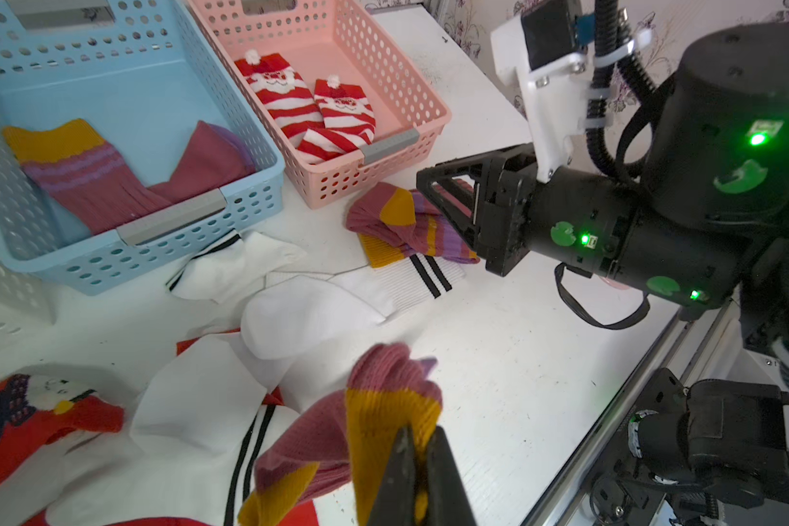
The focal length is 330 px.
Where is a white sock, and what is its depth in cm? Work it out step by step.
Location: (236, 260)
Endpoints: (219, 239), (245, 286)
Span in pixels = √((245 - 219)² + (286 - 239)²) = 54 px
Actual span ≈ 5.3 cm
Depth = focal length × actual span / span in pixels = 330 × 5.3 / 54 = 32.4 cm
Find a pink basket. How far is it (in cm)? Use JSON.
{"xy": [329, 38], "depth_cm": 54.0}
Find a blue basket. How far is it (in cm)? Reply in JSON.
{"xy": [136, 75], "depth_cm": 41.5}
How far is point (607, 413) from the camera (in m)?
0.393
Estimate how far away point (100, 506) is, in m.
0.233
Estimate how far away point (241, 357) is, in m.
0.290
